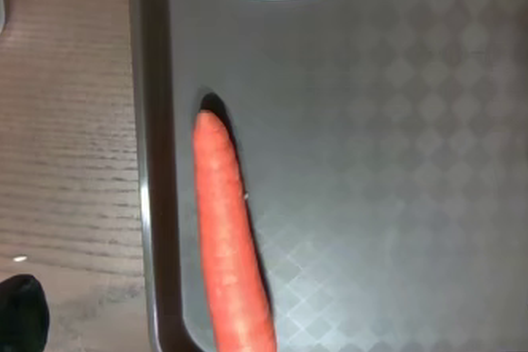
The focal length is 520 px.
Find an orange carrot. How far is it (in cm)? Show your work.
Position in the image: (234, 289)
Edge pixels: (201, 254), (252, 243)
Size in pixels = √((252 − 201)² + (254 − 243)²) = 52 px
True size ≈ 2.5 cm
Depth = focal length × true size / size in pixels = 520 × 2.5 / 52 = 25.0 cm
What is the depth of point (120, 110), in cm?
24.7
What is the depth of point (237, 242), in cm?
24.5
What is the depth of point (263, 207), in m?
0.263
